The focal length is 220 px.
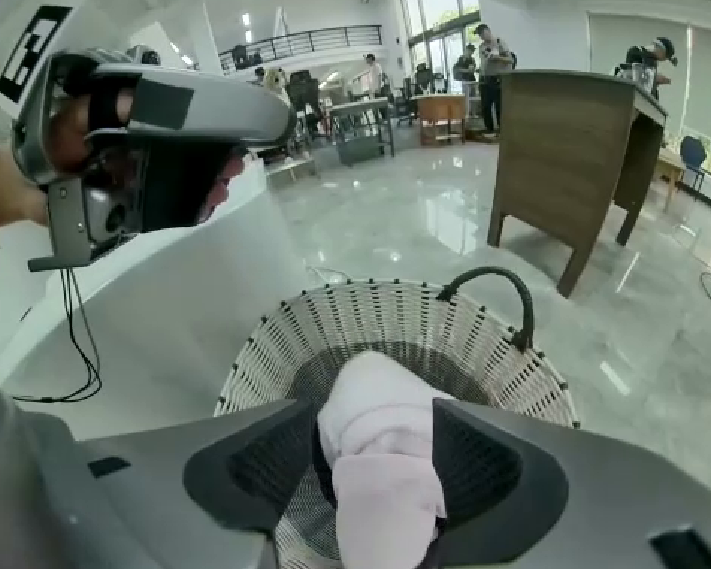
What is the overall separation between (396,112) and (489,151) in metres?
2.43

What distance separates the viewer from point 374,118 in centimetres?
294.2

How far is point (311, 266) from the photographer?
3.974ft

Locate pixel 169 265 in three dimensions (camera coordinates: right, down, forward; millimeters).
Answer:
(-233, -25, 240)

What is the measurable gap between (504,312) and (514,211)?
17.21 inches

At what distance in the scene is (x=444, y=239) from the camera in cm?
112.2

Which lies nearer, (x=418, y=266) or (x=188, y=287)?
(x=188, y=287)

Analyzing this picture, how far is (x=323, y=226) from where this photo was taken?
5.103 ft

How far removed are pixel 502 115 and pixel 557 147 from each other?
0.817 ft

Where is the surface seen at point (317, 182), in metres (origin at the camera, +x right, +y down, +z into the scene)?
(-0.453, -1.185, 2.501)

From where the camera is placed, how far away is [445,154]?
100.54 inches

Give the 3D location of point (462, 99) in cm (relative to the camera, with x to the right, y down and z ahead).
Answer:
(153.0, -277.8, 258.2)

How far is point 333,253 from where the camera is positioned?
4.134 ft

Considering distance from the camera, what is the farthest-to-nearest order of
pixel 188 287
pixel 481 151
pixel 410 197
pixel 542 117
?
pixel 481 151 → pixel 410 197 → pixel 542 117 → pixel 188 287

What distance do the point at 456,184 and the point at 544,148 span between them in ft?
4.08

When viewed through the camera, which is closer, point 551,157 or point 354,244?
point 551,157

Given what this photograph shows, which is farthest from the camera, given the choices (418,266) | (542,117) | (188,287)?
(418,266)

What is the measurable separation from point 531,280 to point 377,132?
3218 millimetres

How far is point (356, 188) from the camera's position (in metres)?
2.04

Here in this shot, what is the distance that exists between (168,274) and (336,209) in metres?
1.61

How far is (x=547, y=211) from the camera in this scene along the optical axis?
638mm

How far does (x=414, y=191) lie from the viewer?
5.620 feet

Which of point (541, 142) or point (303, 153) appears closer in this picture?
point (541, 142)
